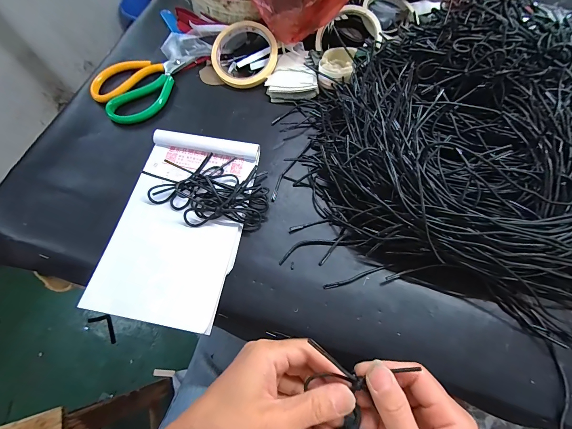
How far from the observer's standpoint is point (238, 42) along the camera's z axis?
0.412 m

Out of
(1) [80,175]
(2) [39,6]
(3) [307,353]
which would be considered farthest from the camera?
(2) [39,6]

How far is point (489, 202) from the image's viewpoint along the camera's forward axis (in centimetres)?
29.9

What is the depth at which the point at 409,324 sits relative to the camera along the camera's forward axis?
0.283 meters

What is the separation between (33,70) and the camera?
40.40 inches

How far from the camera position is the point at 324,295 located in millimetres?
292

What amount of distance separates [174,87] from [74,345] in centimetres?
96.3

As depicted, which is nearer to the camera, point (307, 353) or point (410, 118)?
point (307, 353)

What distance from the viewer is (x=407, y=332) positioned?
281 mm

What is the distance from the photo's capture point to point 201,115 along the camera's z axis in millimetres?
396

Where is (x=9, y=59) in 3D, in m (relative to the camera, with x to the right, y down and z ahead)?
(-0.908, -0.507, 0.929)

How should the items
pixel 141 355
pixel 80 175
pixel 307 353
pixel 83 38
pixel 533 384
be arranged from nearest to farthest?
pixel 307 353 → pixel 533 384 → pixel 80 175 → pixel 141 355 → pixel 83 38

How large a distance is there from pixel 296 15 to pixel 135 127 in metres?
0.258

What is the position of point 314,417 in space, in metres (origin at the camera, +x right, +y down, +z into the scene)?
(0.018, 0.132, 0.183)

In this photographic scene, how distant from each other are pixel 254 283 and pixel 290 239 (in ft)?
0.204

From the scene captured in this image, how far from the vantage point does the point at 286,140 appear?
1.229ft

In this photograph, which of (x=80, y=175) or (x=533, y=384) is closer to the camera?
(x=533, y=384)

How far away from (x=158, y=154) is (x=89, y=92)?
0.160m

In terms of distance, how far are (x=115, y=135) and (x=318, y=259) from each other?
307 millimetres

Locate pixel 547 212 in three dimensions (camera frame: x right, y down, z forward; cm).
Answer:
(25.5, -0.2, 27.5)

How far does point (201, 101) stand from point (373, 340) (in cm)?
37.3

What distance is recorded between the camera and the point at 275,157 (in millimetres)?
366

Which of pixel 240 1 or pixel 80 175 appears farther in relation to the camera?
pixel 240 1
